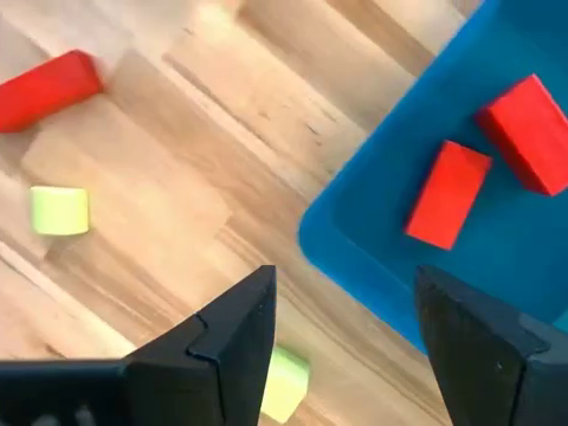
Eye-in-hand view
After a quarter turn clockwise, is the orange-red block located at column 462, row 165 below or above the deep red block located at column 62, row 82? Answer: below
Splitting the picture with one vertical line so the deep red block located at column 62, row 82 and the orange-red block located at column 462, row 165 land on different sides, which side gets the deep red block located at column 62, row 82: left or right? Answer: left
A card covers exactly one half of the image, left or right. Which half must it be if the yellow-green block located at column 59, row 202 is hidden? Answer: left
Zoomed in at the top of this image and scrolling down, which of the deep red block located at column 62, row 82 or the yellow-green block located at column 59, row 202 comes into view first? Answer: the deep red block
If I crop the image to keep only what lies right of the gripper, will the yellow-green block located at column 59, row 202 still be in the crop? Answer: no
